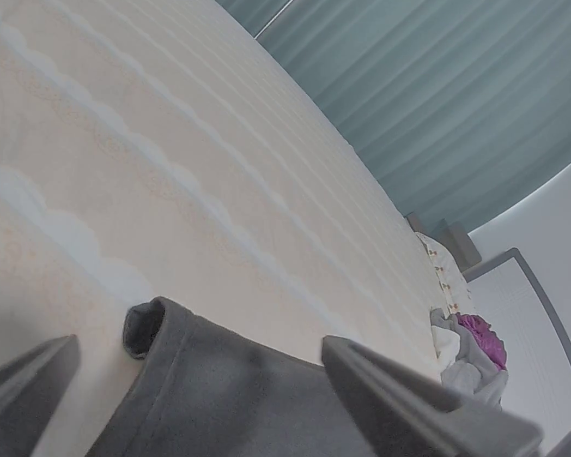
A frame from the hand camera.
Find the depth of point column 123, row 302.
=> 9.5 centimetres
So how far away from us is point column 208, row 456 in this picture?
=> 8.1 centimetres
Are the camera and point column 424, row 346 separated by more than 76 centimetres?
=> No
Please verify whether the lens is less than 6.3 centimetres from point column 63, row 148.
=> No
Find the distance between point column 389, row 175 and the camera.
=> 158.5 centimetres
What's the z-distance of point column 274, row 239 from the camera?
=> 21.7 centimetres
